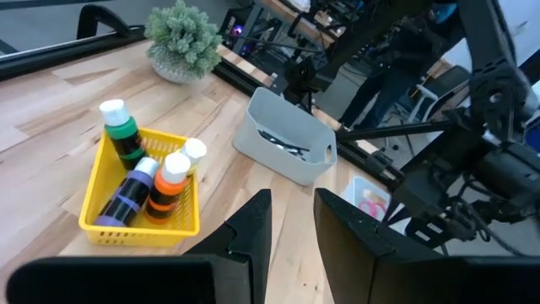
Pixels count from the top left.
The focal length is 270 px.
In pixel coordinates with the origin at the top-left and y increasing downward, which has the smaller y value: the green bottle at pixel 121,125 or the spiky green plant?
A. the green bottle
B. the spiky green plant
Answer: B
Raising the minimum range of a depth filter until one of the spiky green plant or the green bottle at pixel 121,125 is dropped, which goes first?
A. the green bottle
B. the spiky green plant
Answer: A
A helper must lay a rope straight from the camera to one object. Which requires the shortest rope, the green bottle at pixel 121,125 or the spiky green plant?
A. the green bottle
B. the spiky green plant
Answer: A
